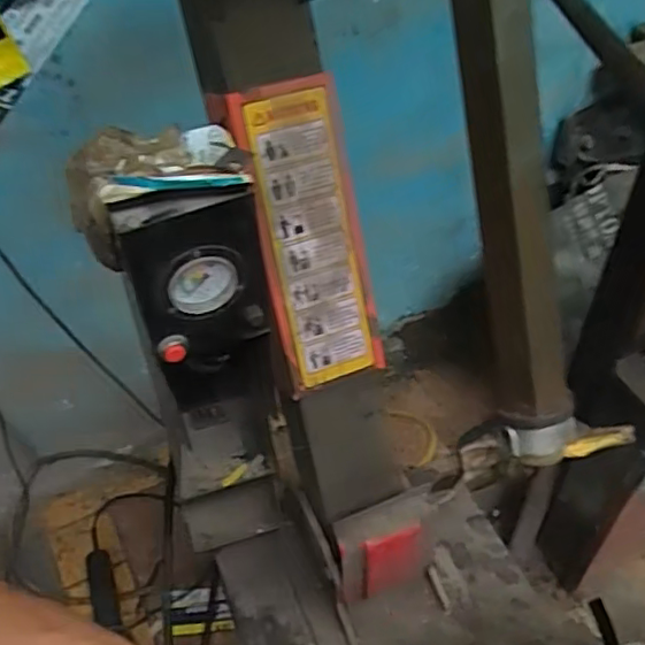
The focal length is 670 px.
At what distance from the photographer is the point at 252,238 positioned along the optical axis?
566 mm

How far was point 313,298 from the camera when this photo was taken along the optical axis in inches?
30.12

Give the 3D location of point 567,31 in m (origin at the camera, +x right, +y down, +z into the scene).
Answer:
(0.415, -0.495, 1.154)

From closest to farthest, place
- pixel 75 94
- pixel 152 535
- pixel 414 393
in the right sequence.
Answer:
pixel 75 94 < pixel 152 535 < pixel 414 393

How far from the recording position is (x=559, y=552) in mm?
1121

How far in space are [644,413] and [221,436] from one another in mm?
516

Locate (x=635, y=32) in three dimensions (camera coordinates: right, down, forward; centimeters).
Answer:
(64.4, -59.8, 140.5)

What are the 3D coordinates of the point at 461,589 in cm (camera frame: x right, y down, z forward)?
(19.9, 38.3, 98.1)

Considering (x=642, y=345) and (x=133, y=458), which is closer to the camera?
(x=642, y=345)

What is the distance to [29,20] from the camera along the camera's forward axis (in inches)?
32.77

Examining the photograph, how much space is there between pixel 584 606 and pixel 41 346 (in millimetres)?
1017

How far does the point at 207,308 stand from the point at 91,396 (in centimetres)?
89.4

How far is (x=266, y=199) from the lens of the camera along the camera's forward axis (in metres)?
0.669

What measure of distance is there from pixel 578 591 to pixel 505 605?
226 millimetres

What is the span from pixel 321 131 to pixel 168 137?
8.05 inches

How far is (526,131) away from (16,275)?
87.3 cm

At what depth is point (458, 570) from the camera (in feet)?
3.273

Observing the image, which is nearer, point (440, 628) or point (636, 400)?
point (636, 400)

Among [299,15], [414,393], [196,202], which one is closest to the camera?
[196,202]

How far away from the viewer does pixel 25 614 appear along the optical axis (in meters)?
0.403

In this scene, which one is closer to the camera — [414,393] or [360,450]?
[360,450]

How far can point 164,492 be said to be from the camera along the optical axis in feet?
5.302

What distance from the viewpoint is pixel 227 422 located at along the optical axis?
2.913 ft
